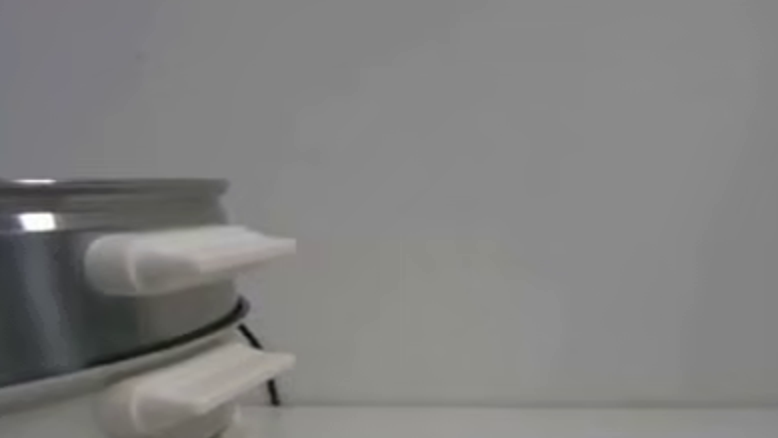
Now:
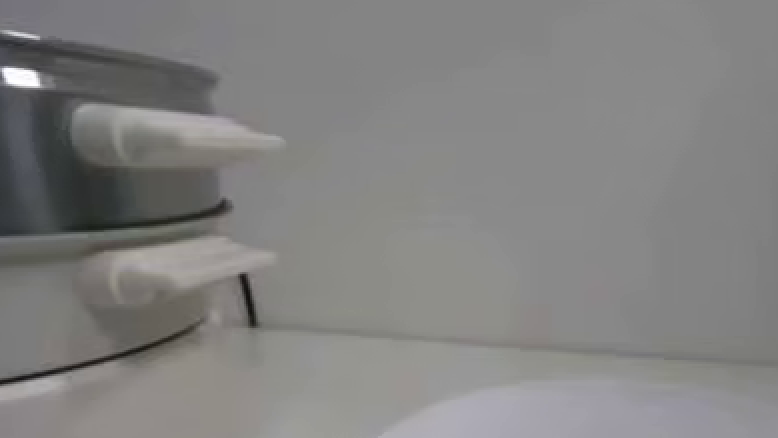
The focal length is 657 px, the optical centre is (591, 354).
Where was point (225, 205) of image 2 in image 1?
[242, 305]
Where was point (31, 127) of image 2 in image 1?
[48, 269]
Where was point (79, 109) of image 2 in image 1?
[93, 244]
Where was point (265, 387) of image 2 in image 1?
out of view
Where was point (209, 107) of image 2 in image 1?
[220, 213]
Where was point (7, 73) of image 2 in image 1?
[24, 219]
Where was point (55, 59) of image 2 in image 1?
[68, 198]
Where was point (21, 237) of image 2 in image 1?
[41, 379]
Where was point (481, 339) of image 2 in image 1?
[504, 402]
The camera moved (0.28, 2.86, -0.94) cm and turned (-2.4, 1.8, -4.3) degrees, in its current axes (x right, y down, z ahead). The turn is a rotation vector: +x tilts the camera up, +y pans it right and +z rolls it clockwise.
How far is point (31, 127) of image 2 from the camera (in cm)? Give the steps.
Match in image 1: (48, 269)
Lens distortion: small
Corrected for the turn = (48, 269) rotated by (2.4, -1.8, 4.3) degrees = (17, 195)
Shift in y = 195 - 127 = 68 px
Pixels from centre = 195 - 354 = -159 px
Depth = (focal length * move down - pixels from centre * move ahead) / shift = (657 * 2.86 - (-159) * (-0.94)) / 68 = (1879.02 - 149.46) / 68 = 1729.56 / 68 = 25.4 cm
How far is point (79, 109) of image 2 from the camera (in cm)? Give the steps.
Match in image 1: (93, 244)
Lens distortion: small
Corrected for the turn = (93, 244) rotated by (2.4, -1.8, 4.3) degrees = (66, 173)
Shift in y = 173 - 109 = 64 px
Pixels from centre = 173 - 354 = -181 px
Depth = (focal length * move down - pixels from centre * move ahead) / shift = (657 * 2.86 - (-181) * (-0.94)) / 64 = (1879.02 - 170.14) / 64 = 1708.88 / 64 = 26.7 cm
